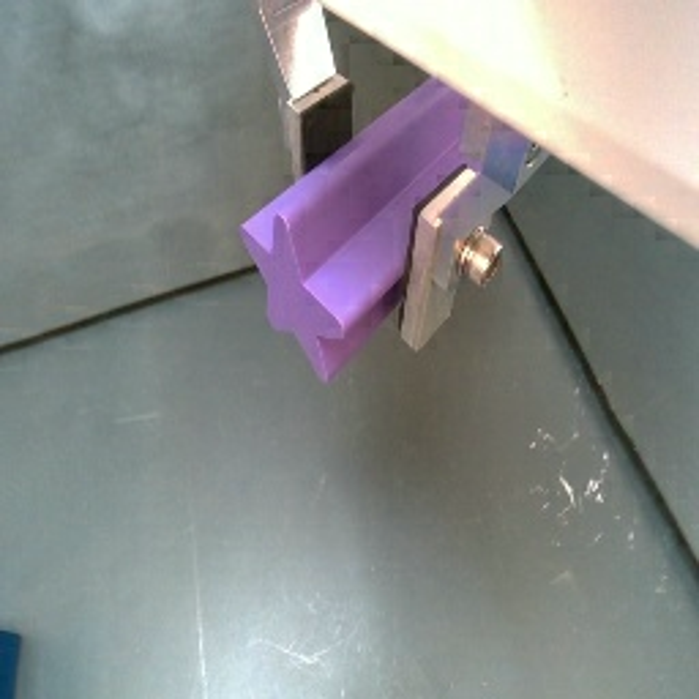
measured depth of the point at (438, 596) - 8.7 inches
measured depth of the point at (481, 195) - 4.2 inches
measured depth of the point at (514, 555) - 8.9 inches
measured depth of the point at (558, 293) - 11.3 inches
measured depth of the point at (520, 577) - 8.8 inches
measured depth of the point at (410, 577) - 8.9 inches
